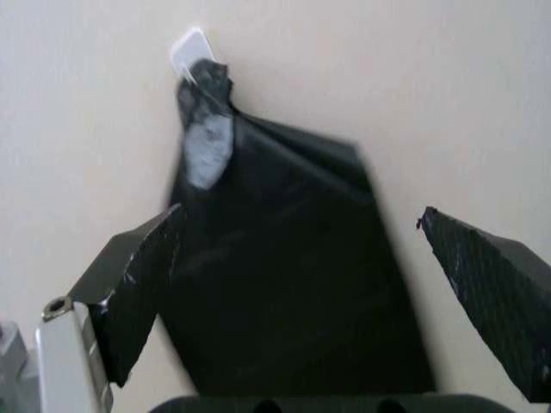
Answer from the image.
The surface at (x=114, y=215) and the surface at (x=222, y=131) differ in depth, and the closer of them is the surface at (x=222, y=131).
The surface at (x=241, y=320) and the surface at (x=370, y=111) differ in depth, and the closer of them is the surface at (x=370, y=111).
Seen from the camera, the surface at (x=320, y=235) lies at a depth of 13.3 inches.
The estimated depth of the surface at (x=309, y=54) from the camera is 12.7 inches.
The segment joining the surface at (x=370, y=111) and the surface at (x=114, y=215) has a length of 14.9 inches.
